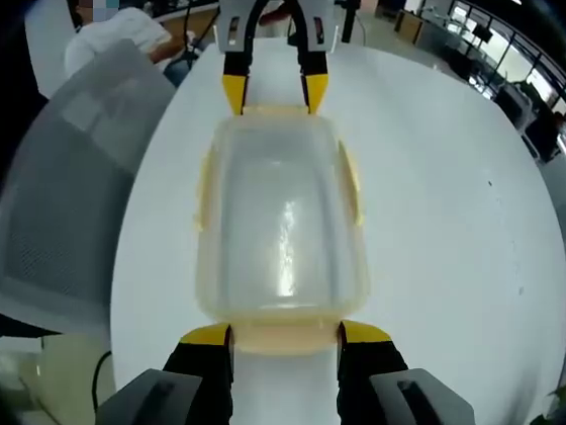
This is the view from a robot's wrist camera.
Query: Taking depth into account, what's the distance between the yellow end latches at 282,335 and pixel 321,156? (Unit: cm) Format: JSON
Result: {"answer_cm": 17.9}
Query: Taking depth into account, what's the distance between pixel 276,364 and pixel 274,163? (Unit: cm) Format: JSON
Result: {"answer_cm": 19.8}
Query: Taking depth into account, what's the distance between pixel 387,298 and pixel 101,268? (Unit: cm) Format: JSON
Result: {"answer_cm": 34.3}
Query: Taking depth into account, what's the distance between pixel 187,300 and pixel 337,52? (Unit: cm) Format: JSON
Result: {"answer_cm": 60.7}
